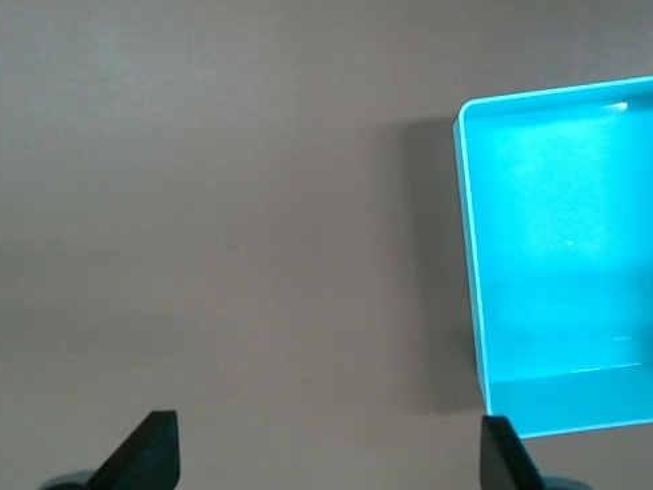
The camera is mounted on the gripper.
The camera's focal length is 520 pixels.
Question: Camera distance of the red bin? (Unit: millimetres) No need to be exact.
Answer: not found

Question: Quick check: how far is the spot at (472, 464) from the spot at (520, 212)? (Unit: millimetres) No need to be exact.
Answer: around 302 mm

Question: Is the spot at (389, 322) more remote from the camera than the teal bin?
Answer: yes

Question: does the spot at (436, 5) sit closer to the lens than the spot at (271, 400) does
Answer: yes

